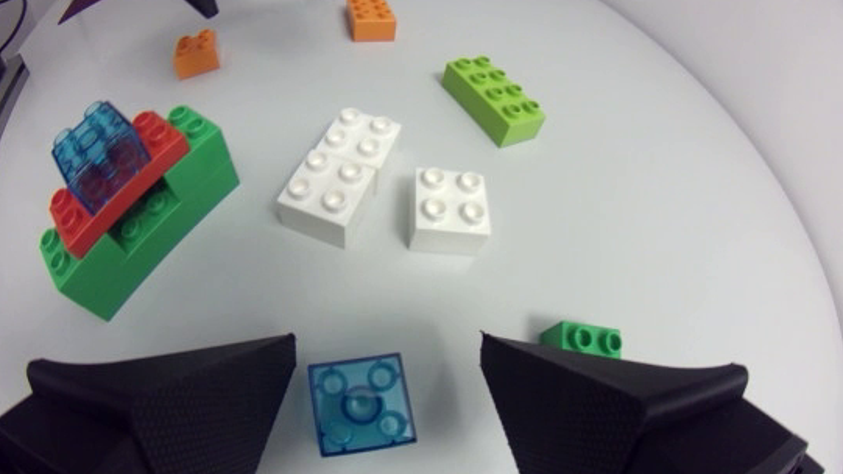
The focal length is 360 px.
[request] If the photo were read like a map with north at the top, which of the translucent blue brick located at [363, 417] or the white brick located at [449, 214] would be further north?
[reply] The white brick
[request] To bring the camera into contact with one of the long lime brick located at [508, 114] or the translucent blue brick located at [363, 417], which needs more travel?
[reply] The long lime brick
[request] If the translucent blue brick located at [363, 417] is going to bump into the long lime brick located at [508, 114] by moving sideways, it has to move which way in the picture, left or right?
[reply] Right
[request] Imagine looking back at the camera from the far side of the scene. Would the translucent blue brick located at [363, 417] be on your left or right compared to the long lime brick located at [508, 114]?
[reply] Right
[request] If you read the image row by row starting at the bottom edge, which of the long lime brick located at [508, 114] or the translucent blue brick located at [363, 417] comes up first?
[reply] The translucent blue brick
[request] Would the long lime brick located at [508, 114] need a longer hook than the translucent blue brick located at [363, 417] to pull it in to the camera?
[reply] Yes
